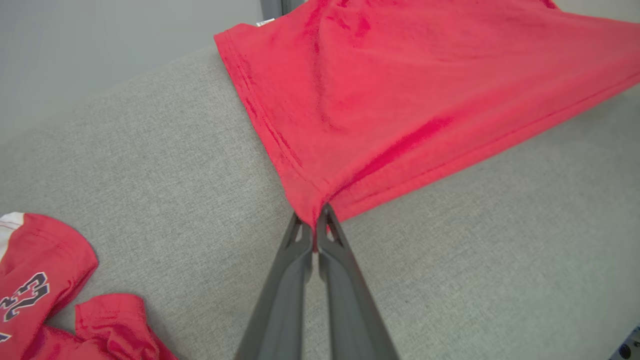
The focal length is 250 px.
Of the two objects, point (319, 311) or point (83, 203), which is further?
point (83, 203)

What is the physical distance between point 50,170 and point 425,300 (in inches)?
14.09

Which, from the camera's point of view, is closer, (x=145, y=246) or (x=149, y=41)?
(x=145, y=246)

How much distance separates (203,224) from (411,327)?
18.3 centimetres

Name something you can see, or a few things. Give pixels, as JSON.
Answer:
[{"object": "printed number", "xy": [34, 285]}]

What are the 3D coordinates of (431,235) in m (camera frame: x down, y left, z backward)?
(0.039, -0.092, -0.202)

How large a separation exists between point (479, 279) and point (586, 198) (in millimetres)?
145

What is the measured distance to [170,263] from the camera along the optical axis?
0.623ft

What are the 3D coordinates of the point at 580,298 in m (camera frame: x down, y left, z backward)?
(0.096, -0.228, -0.200)

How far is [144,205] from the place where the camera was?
8.09 inches

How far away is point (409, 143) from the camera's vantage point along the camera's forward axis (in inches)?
7.47

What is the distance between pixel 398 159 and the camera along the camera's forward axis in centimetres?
18.6

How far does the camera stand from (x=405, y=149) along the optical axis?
0.190 m

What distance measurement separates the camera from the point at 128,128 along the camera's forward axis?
0.775 ft

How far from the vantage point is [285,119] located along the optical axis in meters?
0.222

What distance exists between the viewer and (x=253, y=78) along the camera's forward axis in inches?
9.58

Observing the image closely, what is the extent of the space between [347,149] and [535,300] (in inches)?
7.92

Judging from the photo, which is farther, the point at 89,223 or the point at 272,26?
the point at 272,26
